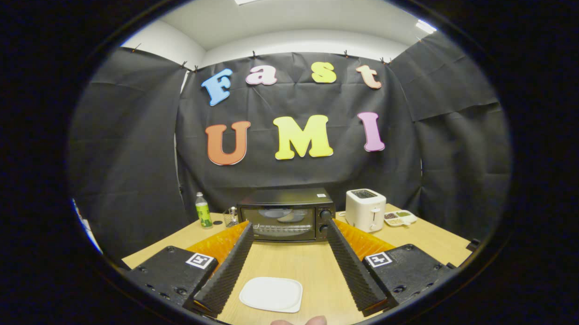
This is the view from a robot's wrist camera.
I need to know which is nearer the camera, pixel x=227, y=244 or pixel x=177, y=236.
Pixel x=227, y=244
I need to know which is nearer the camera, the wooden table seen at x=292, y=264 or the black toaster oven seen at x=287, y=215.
The wooden table
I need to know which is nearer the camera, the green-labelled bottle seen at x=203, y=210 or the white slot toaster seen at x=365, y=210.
The white slot toaster
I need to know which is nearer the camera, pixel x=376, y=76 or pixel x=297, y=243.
Pixel x=297, y=243
